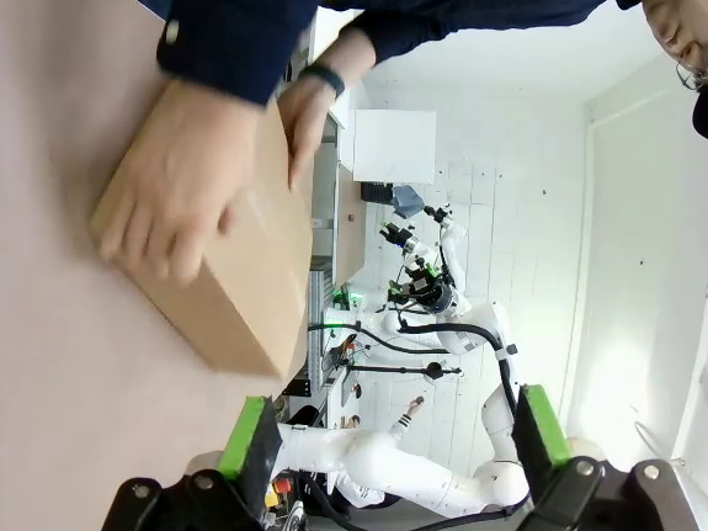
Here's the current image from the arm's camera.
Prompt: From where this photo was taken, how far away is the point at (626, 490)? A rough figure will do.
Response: 9 centimetres.

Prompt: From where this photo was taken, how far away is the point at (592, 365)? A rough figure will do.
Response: 306 centimetres.

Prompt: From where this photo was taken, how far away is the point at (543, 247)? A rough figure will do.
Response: 326 centimetres.

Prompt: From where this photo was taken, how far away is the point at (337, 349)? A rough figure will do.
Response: 233 centimetres.

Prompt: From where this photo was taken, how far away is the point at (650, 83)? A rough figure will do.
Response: 229 centimetres.

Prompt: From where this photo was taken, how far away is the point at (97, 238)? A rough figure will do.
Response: 33 centimetres.

